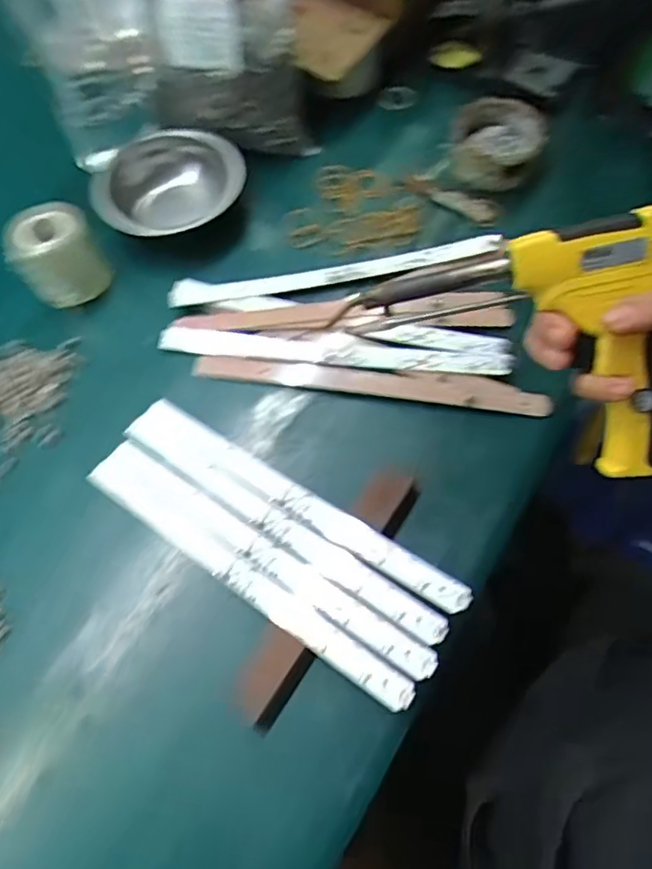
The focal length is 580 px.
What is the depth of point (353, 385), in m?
0.469
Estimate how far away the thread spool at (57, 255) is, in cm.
50.4
